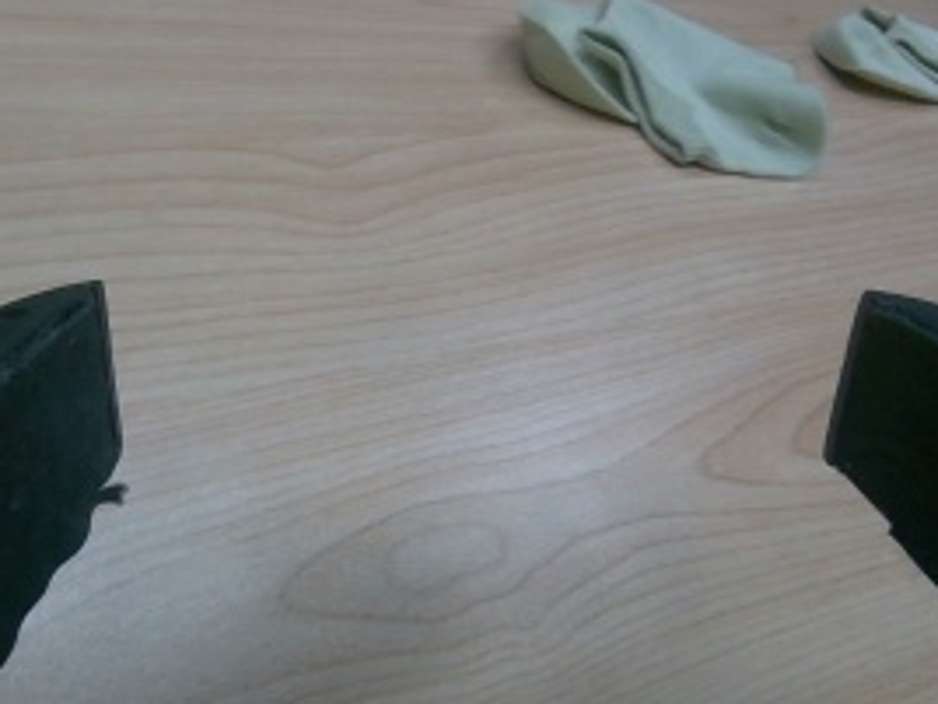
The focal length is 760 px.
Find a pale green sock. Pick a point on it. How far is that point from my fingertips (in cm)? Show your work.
Where the fingertips would meet: at (471, 334), depth ~ 11.2 cm
Pale green sock: at (726, 110), depth ~ 28.4 cm
Ahead = object depth - fingertip depth = 28.4 - 11.2 = 17.2 cm
Right of the fingertips ~ 11.3 cm
Down from the fingertips ~ -7.4 cm
Total distance = sqrt(ahead**2 + right**2 + down**2) = sqrt(17.2**2 + 11.3**2 + (-7.4)**2) = 21.9 cm
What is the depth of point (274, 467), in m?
0.149
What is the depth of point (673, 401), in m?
0.184
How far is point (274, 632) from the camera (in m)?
0.127
